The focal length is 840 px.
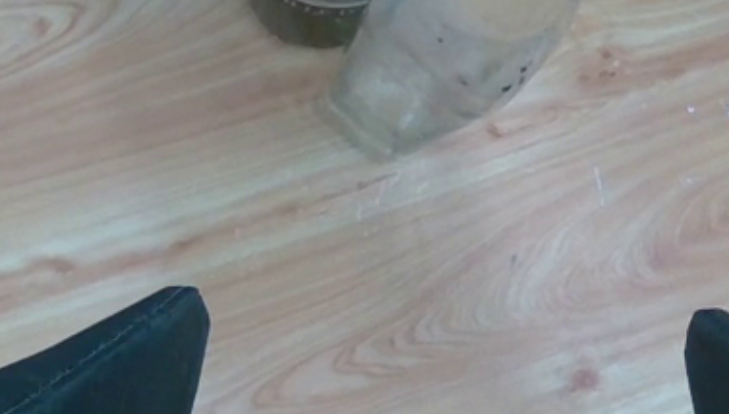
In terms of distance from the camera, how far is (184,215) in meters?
0.419

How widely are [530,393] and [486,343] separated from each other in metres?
0.037

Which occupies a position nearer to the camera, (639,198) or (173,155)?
(173,155)

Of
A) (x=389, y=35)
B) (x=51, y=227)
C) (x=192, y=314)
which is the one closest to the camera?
(x=192, y=314)

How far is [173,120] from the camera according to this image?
0.421 meters

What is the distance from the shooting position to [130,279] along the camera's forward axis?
415 mm

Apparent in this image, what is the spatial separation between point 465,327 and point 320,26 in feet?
0.562

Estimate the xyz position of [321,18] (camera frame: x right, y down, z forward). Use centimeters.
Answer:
(-1.7, -8.0, 36.1)

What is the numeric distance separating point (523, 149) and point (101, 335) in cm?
34.6

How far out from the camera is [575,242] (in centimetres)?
44.3

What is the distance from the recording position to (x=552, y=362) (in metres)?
0.439

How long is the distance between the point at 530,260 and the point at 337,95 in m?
0.134

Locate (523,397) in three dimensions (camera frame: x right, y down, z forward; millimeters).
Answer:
(85, 101, 436)

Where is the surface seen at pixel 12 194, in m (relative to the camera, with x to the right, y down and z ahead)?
(-0.164, -0.006, 0.410)

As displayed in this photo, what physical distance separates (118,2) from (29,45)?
4.6 cm

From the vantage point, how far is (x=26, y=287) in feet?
1.340

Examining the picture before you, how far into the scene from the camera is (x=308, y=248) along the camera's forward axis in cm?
42.6

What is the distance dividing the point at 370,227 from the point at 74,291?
0.476 feet

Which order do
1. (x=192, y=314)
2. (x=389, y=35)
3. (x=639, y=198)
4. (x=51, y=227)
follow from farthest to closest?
(x=639, y=198) > (x=51, y=227) > (x=389, y=35) > (x=192, y=314)

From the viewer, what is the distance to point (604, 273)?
0.445 m

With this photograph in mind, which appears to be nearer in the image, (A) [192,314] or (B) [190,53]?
(A) [192,314]

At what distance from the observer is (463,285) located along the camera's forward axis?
43.5 centimetres
